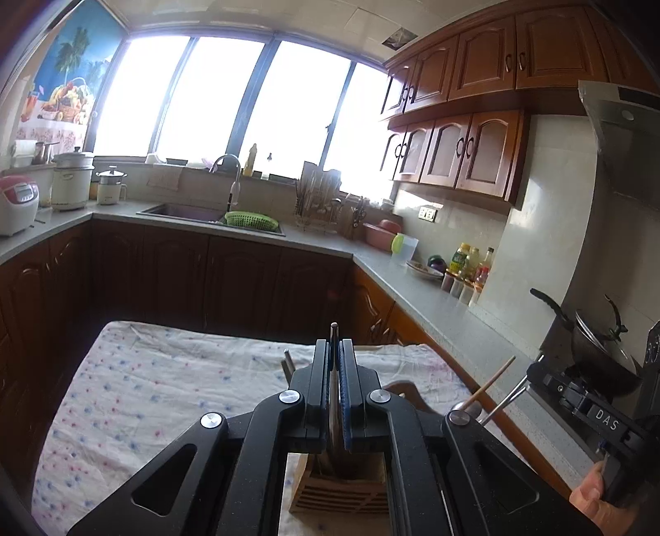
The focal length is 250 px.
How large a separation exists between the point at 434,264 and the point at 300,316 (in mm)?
822

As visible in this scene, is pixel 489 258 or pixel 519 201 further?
pixel 489 258

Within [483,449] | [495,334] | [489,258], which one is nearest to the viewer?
[483,449]

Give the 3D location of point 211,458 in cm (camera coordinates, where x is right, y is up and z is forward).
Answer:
(-3.3, -4.8, 5.2)

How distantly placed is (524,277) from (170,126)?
8.167 ft

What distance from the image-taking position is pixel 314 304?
1.420 metres

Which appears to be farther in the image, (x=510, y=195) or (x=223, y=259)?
(x=223, y=259)

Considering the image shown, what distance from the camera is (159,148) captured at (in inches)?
59.67

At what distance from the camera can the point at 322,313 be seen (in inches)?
57.07

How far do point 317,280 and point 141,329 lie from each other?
1031 mm

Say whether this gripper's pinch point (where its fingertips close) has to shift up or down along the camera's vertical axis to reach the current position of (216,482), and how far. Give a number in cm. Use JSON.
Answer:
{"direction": "down", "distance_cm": 2.1}

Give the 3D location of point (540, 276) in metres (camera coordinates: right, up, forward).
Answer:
(0.696, 0.020, 0.648)

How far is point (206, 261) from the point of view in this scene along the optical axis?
3.836ft

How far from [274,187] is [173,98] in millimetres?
1279

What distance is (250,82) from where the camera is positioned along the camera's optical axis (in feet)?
4.953

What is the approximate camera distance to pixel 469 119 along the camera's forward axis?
95.4cm

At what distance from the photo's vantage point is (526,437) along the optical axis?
0.310 metres

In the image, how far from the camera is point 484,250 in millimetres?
1131

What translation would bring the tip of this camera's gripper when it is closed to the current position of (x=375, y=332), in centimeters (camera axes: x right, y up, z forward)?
(17.7, -17.0, 89.9)

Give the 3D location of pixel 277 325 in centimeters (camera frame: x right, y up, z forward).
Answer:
(-30.7, -23.8, 139.2)

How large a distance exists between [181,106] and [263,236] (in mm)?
1533

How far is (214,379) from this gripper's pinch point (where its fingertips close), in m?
0.336

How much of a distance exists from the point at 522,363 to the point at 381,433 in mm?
731

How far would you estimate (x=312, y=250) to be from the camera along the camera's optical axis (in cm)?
131.2

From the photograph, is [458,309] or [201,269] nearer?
[458,309]

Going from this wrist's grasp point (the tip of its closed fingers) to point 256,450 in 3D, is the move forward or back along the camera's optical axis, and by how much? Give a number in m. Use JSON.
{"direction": "back", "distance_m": 0.075}

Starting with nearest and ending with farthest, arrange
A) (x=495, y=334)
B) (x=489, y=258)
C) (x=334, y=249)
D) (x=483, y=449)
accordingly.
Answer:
(x=483, y=449)
(x=495, y=334)
(x=489, y=258)
(x=334, y=249)
